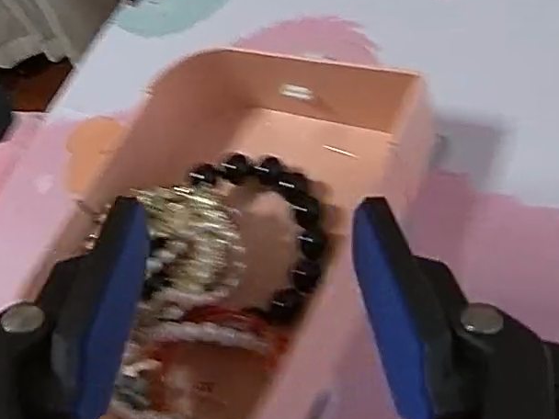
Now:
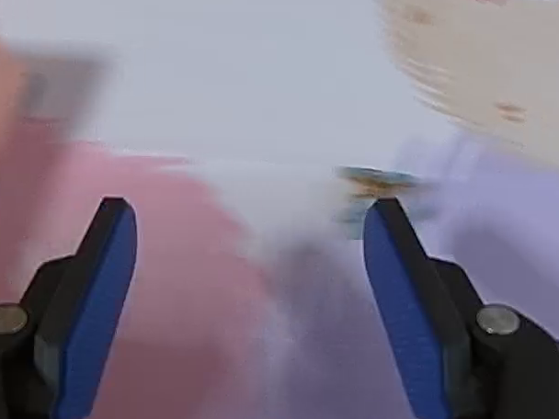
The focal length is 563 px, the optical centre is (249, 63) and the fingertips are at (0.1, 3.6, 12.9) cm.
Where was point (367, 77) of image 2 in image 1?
out of view
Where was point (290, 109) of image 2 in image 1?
out of view
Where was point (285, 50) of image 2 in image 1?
out of view
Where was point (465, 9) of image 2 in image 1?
out of view
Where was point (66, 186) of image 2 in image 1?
[488, 230]
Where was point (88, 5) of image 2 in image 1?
[481, 80]
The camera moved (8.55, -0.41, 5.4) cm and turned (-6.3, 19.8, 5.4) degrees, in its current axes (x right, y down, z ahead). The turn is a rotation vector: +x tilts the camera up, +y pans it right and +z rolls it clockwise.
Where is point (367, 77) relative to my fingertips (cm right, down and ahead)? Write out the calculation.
Same point in image 1: out of view, so can't triangulate
Depth by eye ≈ 18.6 cm
Right of the camera = (x − centre x) × depth / focal length = (367 − 249) × 18.6 / 563 = 3.9 cm
Down from the camera = (y − centre y) × depth / focal length = (77 − 63) × 18.6 / 563 = 0.5 cm
Offset = (right, down, depth) − fingertips = (3.9, 0.5, 18.6) − (0.1, 3.6, 12.9) = (3.8, -3.1, 5.7) cm
Between the fingers? no
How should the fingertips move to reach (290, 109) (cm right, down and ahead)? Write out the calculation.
Same point in image 1: out of view, so can't triangulate
Depth by eye ≈ 18.4 cm
Right of the camera = (x − centre x) × depth / focal length = (290 − 249) × 18.4 / 563 = 1.3 cm
Down from the camera = (y − centre y) × depth / focal length = (109 − 63) × 18.4 / 563 = 1.5 cm
Offset = (right, down, depth) − fingertips = (1.3, 1.5, 18.4) − (0.1, 3.6, 12.9) = (1.2, -2.1, 5.5) cm
Between the fingers? no
